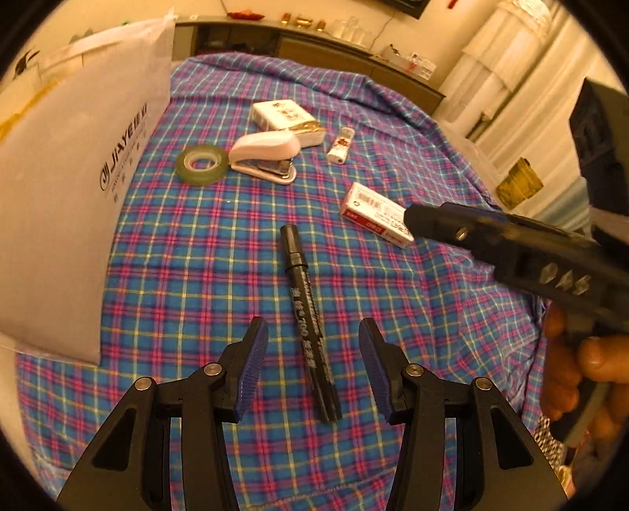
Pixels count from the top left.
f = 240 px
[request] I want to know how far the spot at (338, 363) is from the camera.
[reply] 14.9 centimetres
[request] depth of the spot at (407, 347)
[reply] 16.7 centimetres
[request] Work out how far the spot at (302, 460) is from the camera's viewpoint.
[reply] 11.0 centimetres
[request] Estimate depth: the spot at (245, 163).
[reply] 19.6 centimetres
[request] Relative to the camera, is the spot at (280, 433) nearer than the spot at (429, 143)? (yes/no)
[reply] Yes
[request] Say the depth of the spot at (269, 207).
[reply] 19.3 centimetres
